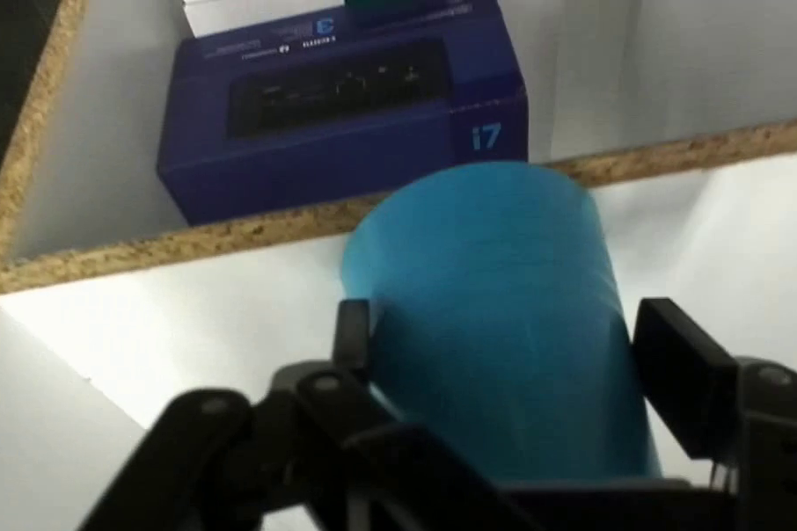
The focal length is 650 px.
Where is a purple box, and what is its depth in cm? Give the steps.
Pixel: (346, 123)
Edges: (161, 132), (518, 68)
Span in pixels = √((518 − 161)² + (132 − 68)²) = 363 px
Physical span ≈ 17.9 cm
Depth = focal length × physical span / span in pixels = 650 × 17.9 / 363 = 32.1 cm
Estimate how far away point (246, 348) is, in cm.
22.0
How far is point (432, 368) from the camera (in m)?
0.141
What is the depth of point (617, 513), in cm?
8.8
